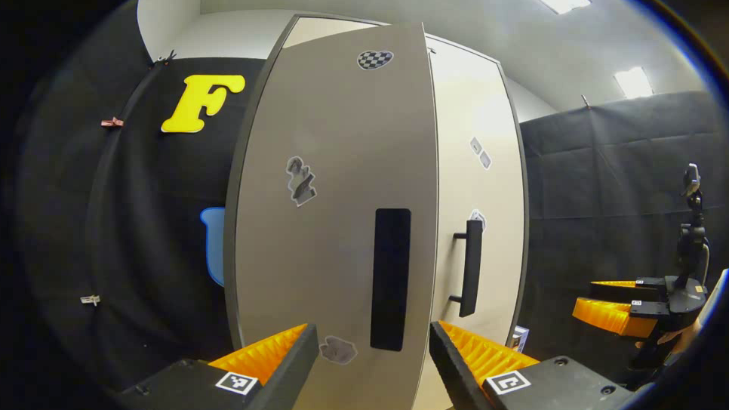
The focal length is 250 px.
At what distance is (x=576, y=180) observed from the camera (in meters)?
0.89

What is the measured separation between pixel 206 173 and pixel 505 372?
3.077ft

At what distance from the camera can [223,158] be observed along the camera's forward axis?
0.76 m

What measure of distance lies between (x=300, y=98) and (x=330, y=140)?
10.3cm

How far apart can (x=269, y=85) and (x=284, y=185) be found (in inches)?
8.29

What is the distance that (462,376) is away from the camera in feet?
0.24

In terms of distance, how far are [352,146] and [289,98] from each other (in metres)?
0.15

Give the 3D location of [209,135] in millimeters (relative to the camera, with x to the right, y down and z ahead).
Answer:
(-580, -299, 734)

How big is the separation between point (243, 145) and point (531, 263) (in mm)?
1396

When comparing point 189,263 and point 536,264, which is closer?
point 189,263

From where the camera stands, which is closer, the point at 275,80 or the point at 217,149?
the point at 275,80

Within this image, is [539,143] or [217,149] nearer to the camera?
[217,149]

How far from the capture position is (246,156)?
1.063 feet

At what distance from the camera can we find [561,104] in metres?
1.83

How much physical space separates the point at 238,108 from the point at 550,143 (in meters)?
1.56

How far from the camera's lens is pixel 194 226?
69.5 cm

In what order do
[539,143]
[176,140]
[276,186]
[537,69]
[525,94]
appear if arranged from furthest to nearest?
[525,94] → [537,69] → [539,143] → [176,140] → [276,186]

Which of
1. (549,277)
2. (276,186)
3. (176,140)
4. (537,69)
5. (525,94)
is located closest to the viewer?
(276,186)

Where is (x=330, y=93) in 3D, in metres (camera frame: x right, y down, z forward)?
(-0.047, -0.171, 0.291)

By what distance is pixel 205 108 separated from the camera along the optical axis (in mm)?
725

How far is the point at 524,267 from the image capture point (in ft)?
1.23

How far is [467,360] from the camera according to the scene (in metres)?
0.09

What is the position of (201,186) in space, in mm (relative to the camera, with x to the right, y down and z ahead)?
(-581, -82, 716)
